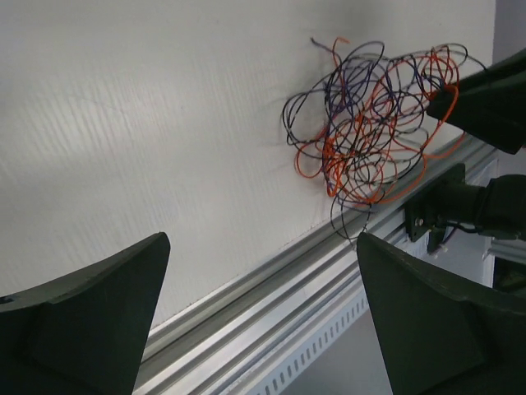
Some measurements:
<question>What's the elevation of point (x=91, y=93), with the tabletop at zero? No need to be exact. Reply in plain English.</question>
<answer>Relative to the tabletop, the height of point (x=91, y=93) is 0 centimeters.</answer>
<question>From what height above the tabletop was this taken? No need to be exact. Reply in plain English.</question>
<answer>The lens's height over the tabletop is 23 centimeters.</answer>
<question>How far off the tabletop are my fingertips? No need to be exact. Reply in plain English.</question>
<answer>The fingertips are 12 centimeters off the tabletop.</answer>
